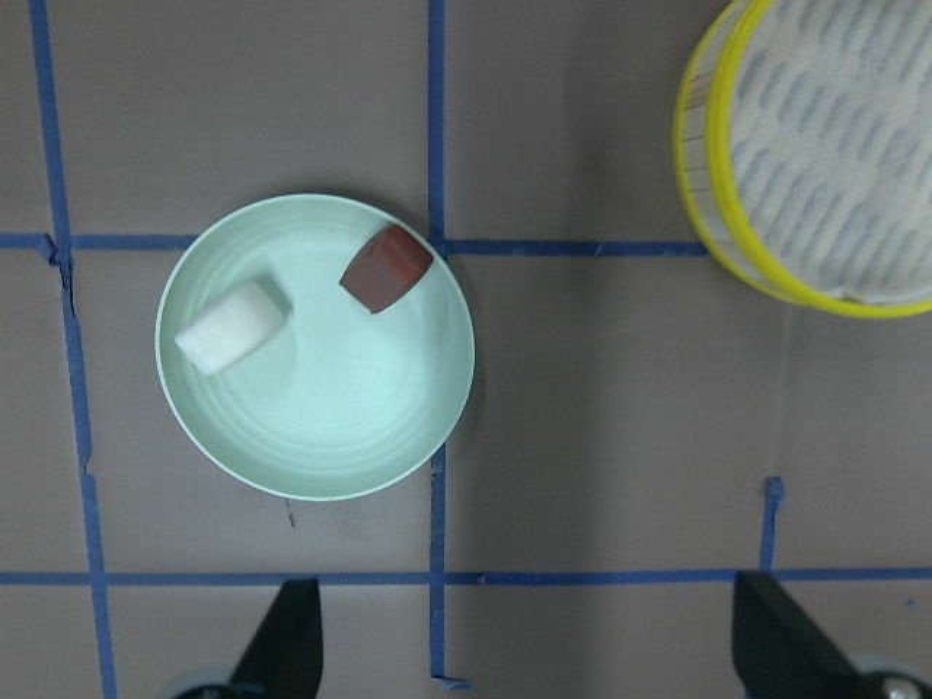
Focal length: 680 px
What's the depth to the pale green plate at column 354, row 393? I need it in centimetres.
45.3 cm

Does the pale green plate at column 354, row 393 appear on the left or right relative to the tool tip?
Left

